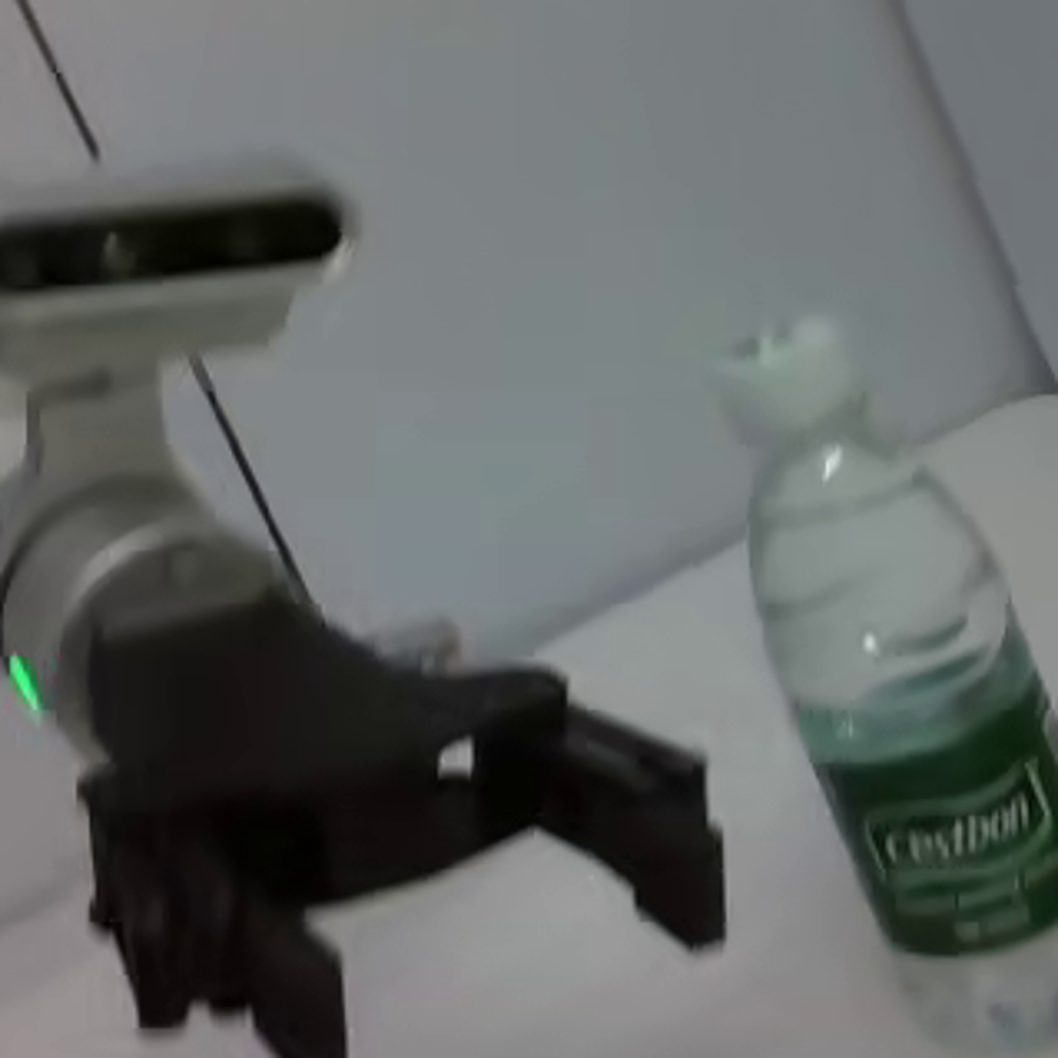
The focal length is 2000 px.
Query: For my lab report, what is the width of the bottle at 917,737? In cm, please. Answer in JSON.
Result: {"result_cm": 5.7}
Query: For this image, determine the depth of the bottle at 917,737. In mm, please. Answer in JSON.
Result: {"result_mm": 456}
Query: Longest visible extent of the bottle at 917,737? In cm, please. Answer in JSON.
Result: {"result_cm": 17.7}
